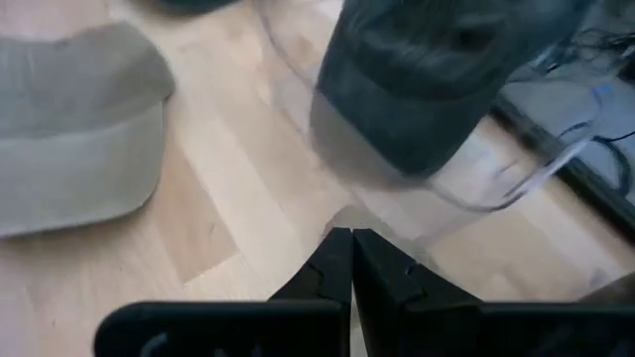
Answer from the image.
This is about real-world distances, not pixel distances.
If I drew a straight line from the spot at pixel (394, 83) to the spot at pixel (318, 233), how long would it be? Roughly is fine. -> 5 inches.
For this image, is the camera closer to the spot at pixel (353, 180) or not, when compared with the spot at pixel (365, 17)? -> Nope.
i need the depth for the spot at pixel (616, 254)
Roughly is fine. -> 11 inches.
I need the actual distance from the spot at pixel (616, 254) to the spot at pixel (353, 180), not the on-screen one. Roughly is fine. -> 10 inches.
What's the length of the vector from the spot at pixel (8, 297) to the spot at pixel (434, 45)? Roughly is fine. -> 15 inches.
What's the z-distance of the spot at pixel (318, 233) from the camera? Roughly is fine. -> 11 inches.
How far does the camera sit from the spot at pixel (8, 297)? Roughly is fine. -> 9 inches.
